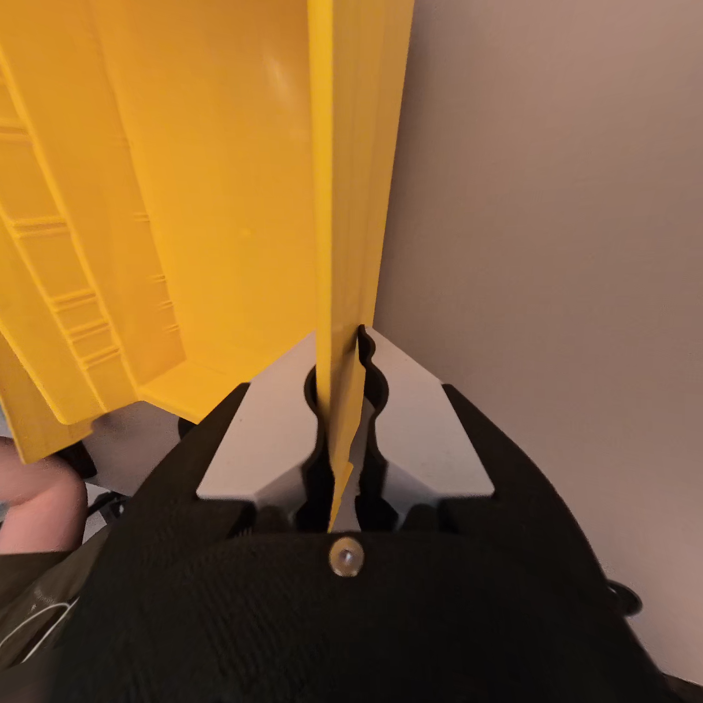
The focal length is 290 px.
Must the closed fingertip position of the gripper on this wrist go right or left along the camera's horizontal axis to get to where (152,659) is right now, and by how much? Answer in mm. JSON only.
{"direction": "left", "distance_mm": 25}

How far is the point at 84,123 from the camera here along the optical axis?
0.17 meters

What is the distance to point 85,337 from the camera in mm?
198

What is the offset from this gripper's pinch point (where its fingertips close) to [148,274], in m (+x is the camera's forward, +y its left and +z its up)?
(0.067, 0.150, 0.044)

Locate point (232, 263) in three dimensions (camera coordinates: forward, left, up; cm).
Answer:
(20.2, 8.2, 6.0)

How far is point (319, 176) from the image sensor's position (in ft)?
0.24

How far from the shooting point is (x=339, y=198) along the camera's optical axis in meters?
0.08

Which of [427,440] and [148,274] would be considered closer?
[427,440]

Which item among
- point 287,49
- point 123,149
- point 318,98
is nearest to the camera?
point 318,98

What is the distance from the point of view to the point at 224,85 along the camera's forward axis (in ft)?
0.51

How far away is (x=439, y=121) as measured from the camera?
14.7 cm

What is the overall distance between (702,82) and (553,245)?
0.221 ft

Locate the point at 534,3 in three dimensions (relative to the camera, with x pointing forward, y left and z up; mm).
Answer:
(120, -74, 141)

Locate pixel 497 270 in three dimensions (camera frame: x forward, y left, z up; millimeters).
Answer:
(161, -80, 44)

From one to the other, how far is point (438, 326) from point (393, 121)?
0.360 ft

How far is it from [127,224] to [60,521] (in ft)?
1.99

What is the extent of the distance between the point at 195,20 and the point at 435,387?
0.685 feet

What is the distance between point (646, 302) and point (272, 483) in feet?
0.60

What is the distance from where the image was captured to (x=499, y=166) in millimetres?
144

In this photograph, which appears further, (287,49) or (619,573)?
(619,573)

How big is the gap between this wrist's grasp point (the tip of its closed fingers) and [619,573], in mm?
245

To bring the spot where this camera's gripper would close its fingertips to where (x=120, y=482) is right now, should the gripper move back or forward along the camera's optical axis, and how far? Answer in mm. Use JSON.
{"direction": "forward", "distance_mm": 389}

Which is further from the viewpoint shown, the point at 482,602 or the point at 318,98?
the point at 318,98

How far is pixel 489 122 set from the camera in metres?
0.14

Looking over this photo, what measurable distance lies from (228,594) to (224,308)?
0.20 meters

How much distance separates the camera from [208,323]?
0.23 meters

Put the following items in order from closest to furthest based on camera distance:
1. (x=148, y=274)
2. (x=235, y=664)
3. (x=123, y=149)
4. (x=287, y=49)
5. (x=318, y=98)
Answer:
1. (x=235, y=664)
2. (x=318, y=98)
3. (x=287, y=49)
4. (x=123, y=149)
5. (x=148, y=274)
